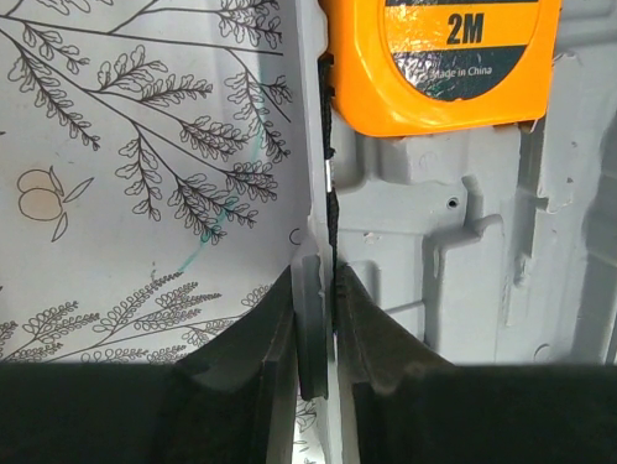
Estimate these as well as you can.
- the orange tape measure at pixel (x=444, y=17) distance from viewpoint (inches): 4.0
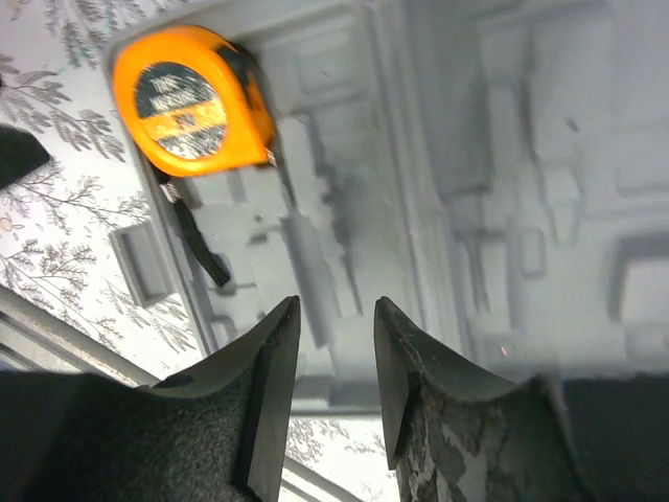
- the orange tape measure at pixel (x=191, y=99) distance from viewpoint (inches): 6.5
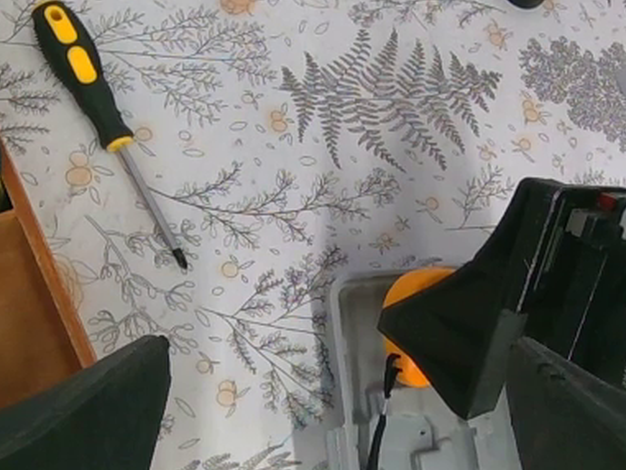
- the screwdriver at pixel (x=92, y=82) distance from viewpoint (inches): 13.5
